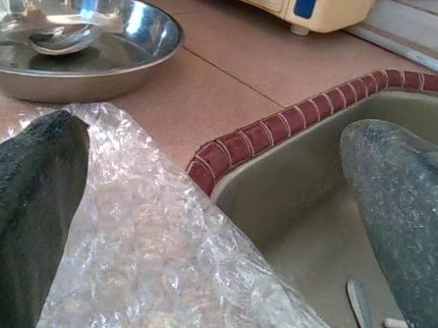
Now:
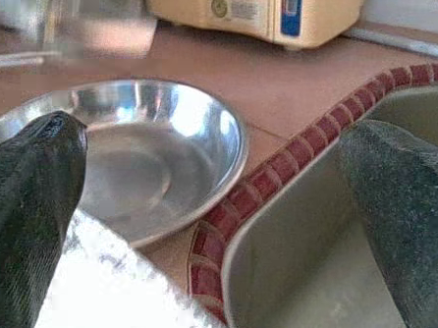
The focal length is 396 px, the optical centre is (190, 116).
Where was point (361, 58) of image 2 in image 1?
[361, 54]
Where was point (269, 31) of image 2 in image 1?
[282, 9]
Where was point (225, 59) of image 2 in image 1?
[233, 27]
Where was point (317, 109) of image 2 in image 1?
[315, 87]
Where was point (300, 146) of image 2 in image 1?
[294, 115]
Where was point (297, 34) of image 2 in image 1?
[308, 17]
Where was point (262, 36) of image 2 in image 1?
[274, 12]
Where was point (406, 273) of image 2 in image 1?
on the gripper
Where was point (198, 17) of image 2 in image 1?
out of view
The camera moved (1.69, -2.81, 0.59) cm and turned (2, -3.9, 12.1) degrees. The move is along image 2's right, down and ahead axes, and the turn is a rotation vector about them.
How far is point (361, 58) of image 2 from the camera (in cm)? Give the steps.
Same point in image 1: (361, 54)
Lens distortion: small
Without the rotation = (361, 54) rotated by (-2, 3.9, -12.1) degrees = (377, 28)
Disparity in y = 28 - 58 = -30 px
Pixels from centre = 28 - 116 = -88 px
Depth = (focal length · move down - pixels from centre · move ahead) / disparity = (396 · (-2.81) - (-88) · 0.59) / (-30) = (-1112.76 - (-51.92)) / (-30) = -1060.84 / (-30) = 35.4 cm
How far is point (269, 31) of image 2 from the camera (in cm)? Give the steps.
Same point in image 1: (282, 9)
Lens distortion: small
Without the rotation = (282, 9) rotated by (-2, 3.9, -12.1) degrees = (286, 2)
Disparity in y = 2 - 31 = -29 px
Pixels from centre = 2 - 116 = -114 px
Depth = (focal length · move down - pixels from centre · move ahead) / disparity = (396 · (-2.81) - (-114) · 0.59) / (-29) = (-1112.76 - (-67.26)) / (-29) = -1045.5 / (-29) = 36.1 cm
